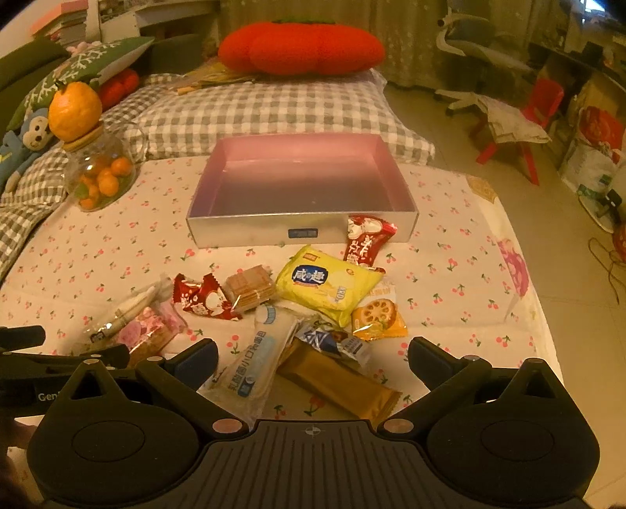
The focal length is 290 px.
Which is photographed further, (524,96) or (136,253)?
(524,96)

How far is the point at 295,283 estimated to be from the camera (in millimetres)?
272

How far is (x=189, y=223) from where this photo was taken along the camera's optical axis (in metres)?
0.30

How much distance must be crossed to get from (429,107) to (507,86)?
711 millimetres

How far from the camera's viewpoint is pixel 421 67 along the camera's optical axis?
159.1 cm

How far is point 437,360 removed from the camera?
0.328 feet

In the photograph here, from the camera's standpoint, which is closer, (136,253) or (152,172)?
(136,253)

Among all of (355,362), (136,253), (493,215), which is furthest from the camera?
(493,215)

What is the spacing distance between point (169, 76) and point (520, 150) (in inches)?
66.01

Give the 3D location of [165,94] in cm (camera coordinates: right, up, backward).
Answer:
(-36.7, 43.2, -55.8)

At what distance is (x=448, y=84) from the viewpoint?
161.5cm

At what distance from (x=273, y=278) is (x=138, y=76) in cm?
88.9

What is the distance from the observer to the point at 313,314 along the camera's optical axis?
269 mm

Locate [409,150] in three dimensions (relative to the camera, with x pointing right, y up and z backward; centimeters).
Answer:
(16.3, 20.4, -45.3)

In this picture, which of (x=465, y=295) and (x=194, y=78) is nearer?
(x=465, y=295)

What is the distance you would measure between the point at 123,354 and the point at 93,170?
14.76 inches

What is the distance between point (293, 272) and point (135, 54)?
2.814ft

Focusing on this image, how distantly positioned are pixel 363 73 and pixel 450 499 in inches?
31.33

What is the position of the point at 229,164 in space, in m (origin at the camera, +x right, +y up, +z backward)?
(-0.138, 0.172, -0.442)

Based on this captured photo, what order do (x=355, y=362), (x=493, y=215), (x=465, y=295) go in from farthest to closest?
(x=493, y=215) → (x=465, y=295) → (x=355, y=362)

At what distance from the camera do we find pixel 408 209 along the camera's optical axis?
0.32 metres

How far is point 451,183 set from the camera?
1.392 feet

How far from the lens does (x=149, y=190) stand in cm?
41.3
